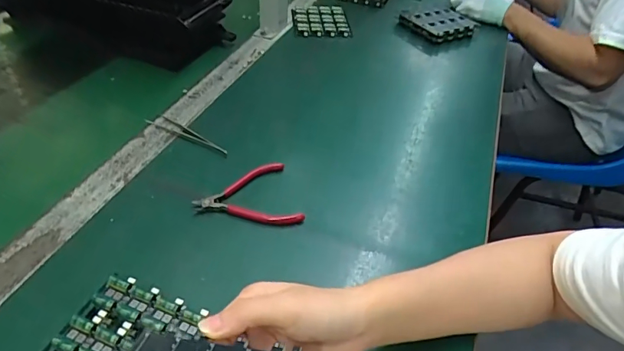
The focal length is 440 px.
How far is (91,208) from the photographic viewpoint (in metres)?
0.473

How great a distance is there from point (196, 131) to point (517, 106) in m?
0.810

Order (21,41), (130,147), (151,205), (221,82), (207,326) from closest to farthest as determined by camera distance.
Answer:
(207,326) < (151,205) < (130,147) < (221,82) < (21,41)

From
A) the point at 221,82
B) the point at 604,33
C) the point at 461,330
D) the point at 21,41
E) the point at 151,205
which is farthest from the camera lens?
the point at 21,41

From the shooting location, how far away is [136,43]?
2.514 feet

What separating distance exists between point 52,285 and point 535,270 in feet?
1.420

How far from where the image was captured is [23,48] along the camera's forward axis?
0.918m

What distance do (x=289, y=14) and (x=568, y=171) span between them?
71.6 centimetres

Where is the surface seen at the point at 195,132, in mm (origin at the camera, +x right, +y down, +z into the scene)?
(-152, -56, 576)

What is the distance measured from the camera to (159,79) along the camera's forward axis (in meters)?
0.737

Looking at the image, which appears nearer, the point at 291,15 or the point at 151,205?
the point at 151,205

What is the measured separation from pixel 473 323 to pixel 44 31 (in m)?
0.904

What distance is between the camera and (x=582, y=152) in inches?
38.93

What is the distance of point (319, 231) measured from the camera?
0.465 m

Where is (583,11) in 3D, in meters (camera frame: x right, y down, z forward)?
(0.536, -0.325, 0.874)

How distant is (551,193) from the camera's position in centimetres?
149.1

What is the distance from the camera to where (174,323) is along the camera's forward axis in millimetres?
365

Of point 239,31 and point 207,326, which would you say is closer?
point 207,326

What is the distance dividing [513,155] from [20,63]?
110.7 cm

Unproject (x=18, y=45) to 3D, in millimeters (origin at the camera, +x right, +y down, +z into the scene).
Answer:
(-612, -271, 913)

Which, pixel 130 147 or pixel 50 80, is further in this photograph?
pixel 50 80

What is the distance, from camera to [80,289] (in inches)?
16.24
